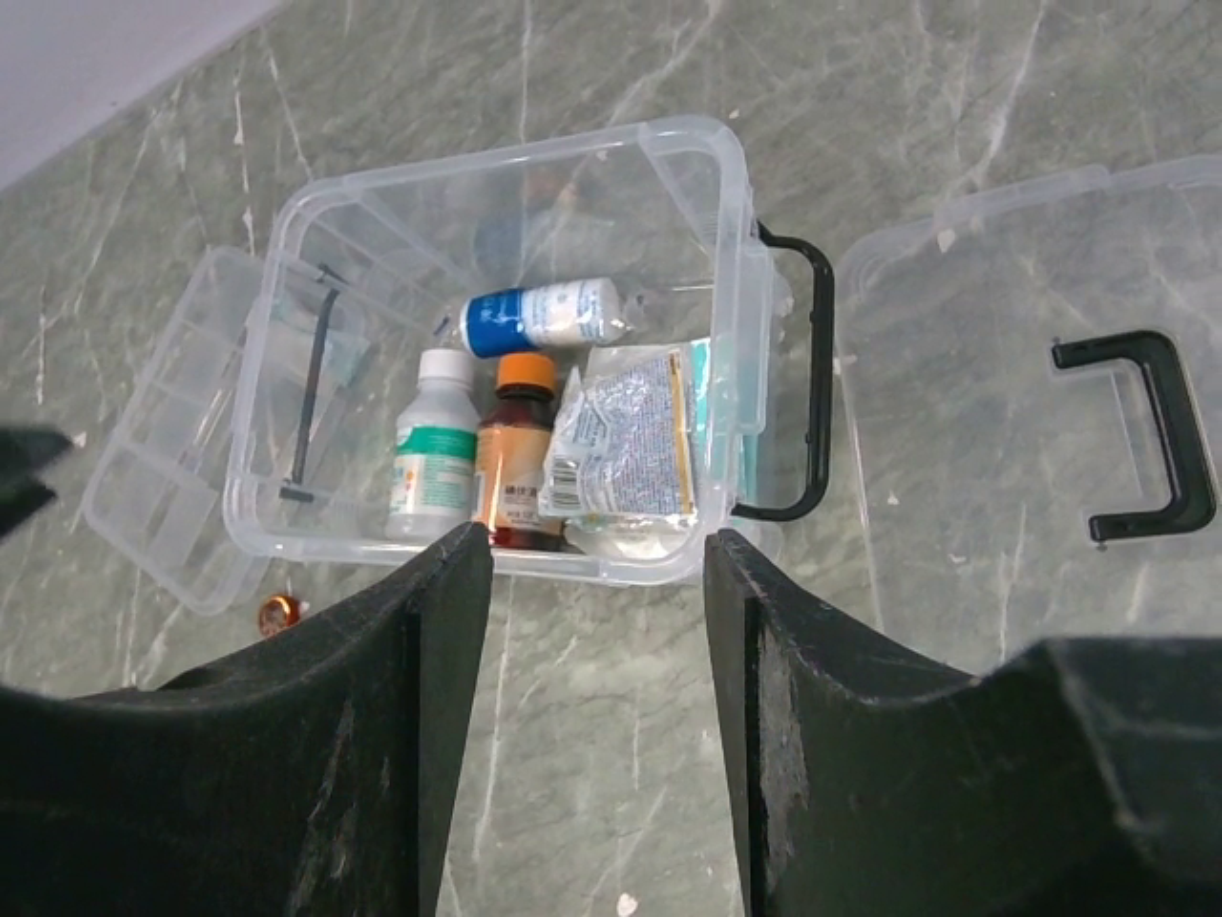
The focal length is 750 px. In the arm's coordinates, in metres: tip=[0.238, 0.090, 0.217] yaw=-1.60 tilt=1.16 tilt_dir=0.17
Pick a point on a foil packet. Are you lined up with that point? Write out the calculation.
Foil packet: at (629, 436)
Spot straight below the gripper: (804, 590)
Offset right in the image: about -0.064 m
Offset up in the image: about 0.065 m
Image right, in the arm's axes = (cos(yaw), sin(yaw)) = (cos(-1.60), sin(-1.60)) = (-0.029, -1.000)
Image up, in the arm's axes = (-sin(yaw), cos(yaw)) = (1.000, -0.029)
Move = offset right * image right + offset up * image up = -0.064 * (-0.029, -1.000) + 0.065 * (1.000, -0.029) = (0.067, 0.062) m
Goal = tip + move = (0.238, 0.090) + (0.067, 0.062) = (0.305, 0.152) m
Length of the move = sqrt(0.067^2 + 0.062^2) = 0.091 m
Lined up (within 0.02 m)? 0.091 >= 0.02, so no
